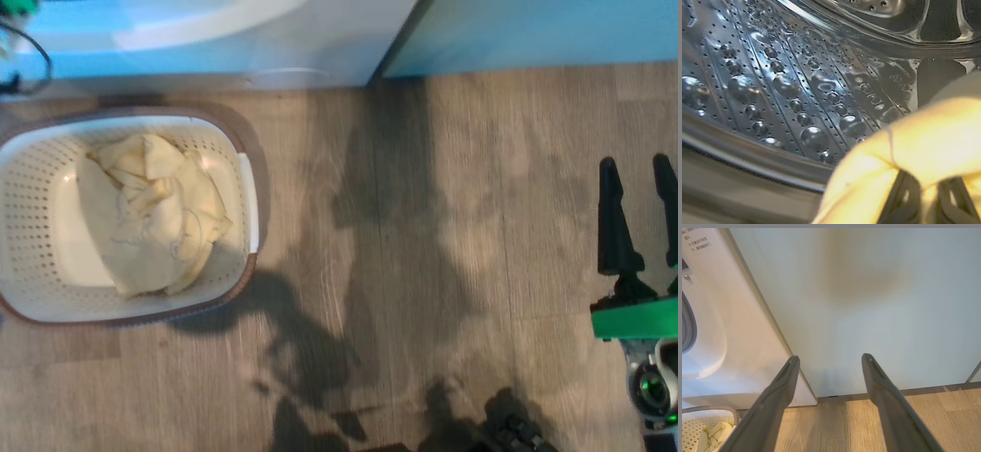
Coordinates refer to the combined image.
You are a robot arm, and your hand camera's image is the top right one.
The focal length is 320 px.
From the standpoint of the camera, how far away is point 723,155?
17.3 cm

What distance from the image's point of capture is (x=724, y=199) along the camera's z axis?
0.163m

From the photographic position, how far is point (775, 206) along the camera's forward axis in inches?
6.84

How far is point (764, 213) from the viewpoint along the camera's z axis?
6.62 inches

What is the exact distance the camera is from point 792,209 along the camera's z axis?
0.177 meters

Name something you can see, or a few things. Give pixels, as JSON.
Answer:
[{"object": "steel drum", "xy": [774, 84]}]

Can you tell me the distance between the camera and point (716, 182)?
166mm
